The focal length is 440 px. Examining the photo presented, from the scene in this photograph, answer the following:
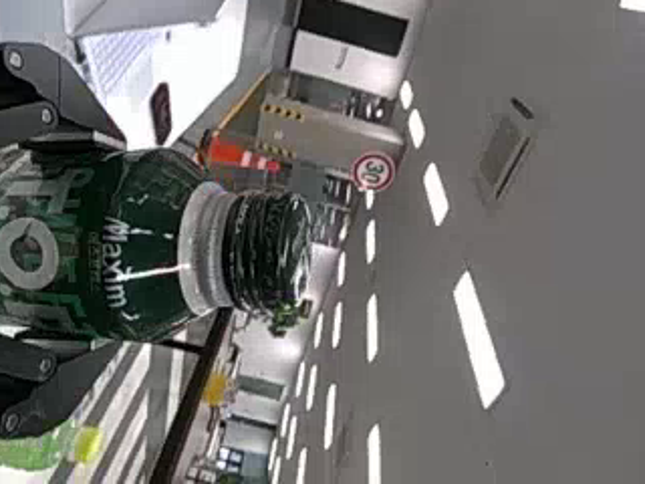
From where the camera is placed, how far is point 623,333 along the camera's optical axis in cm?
225.9

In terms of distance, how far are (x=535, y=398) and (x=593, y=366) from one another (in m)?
0.506

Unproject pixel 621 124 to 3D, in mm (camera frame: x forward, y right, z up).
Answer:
(2633, 1783, 706)

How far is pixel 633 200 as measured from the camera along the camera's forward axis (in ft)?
7.898

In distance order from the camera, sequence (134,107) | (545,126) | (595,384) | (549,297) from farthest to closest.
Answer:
(545,126) > (549,297) > (595,384) > (134,107)

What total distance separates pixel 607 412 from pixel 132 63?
2583 mm

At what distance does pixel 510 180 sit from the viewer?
372.4cm

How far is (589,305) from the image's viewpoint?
252.4cm

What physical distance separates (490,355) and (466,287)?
75.3 centimetres

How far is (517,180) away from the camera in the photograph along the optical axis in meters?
3.640

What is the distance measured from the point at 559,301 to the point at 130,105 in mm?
2768

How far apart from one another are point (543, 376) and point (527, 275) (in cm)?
74.0

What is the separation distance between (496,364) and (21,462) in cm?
333.8

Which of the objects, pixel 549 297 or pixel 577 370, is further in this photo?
pixel 549 297

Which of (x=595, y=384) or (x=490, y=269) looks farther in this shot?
(x=490, y=269)

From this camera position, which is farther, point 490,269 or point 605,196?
point 490,269

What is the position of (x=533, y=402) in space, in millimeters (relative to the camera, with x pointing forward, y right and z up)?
(2787, 1329, -1015)

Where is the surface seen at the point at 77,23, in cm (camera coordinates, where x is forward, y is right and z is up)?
(63.9, -36.9, 33.0)

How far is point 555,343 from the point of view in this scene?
272.1 centimetres

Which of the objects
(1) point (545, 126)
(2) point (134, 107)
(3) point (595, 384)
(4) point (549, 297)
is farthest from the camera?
(1) point (545, 126)

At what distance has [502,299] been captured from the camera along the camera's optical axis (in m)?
3.400

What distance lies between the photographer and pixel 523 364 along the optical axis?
116.68 inches

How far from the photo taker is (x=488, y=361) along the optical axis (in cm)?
333.8
